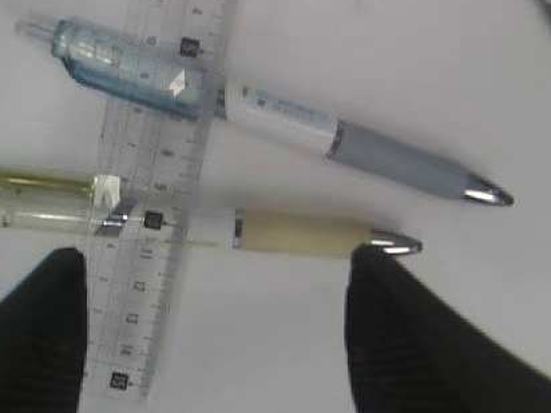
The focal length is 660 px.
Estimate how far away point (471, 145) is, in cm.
19.2
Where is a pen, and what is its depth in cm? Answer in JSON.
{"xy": [133, 72], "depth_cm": 18.4}
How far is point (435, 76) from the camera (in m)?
0.19
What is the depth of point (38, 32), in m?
0.19
